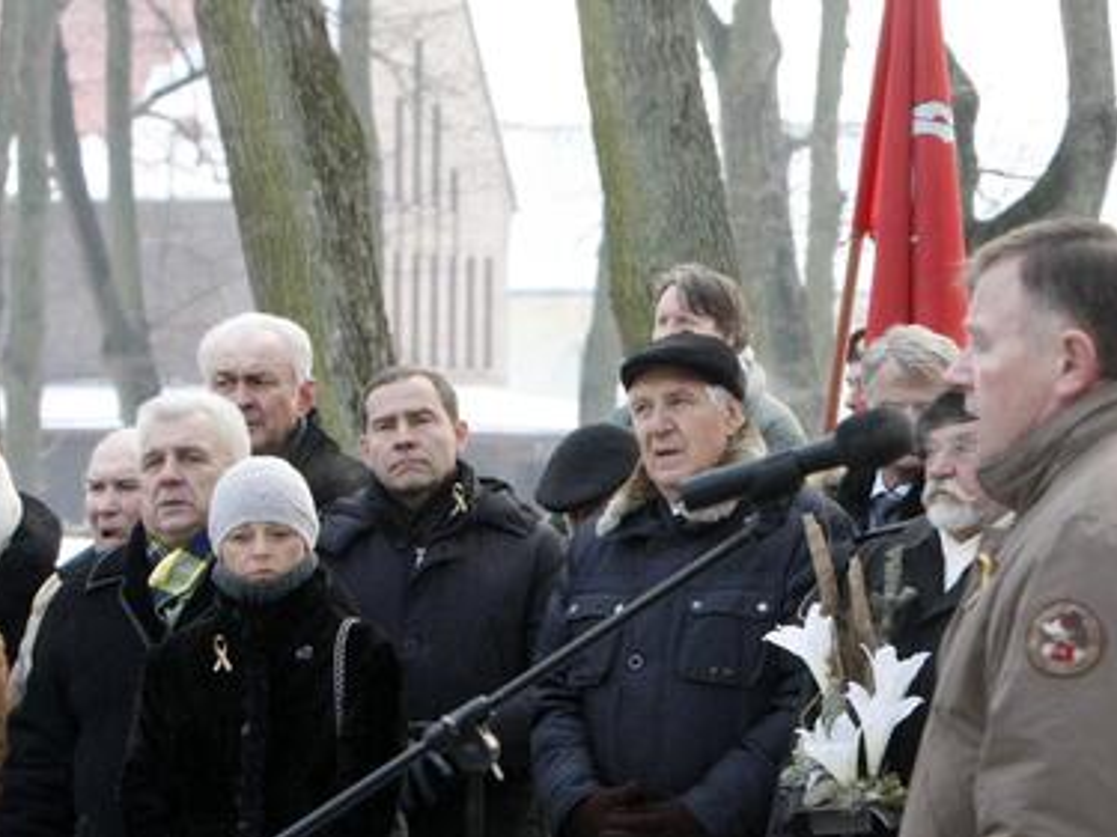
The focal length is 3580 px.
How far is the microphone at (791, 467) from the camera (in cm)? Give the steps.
Opposite edges: (678, 502), (912, 424)
True size across the view ≈ 40.1 cm
Apparent size = sqrt((912 - 678)^2 + (502 - 424)^2) = 247 px
Depth = focal length * true size / apparent size = 3580 * 40.1 / 247 = 581.2 cm
